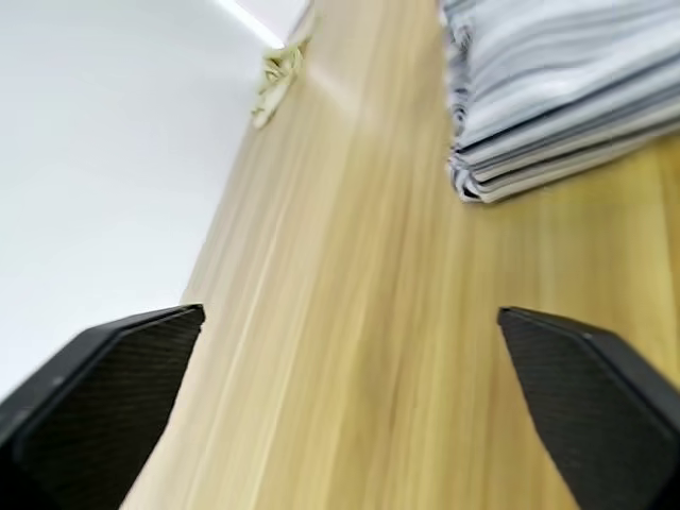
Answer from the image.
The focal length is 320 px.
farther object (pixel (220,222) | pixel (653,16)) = pixel (220,222)
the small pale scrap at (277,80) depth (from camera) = 69.6 cm
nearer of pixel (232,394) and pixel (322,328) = pixel (322,328)
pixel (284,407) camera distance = 24.4 cm
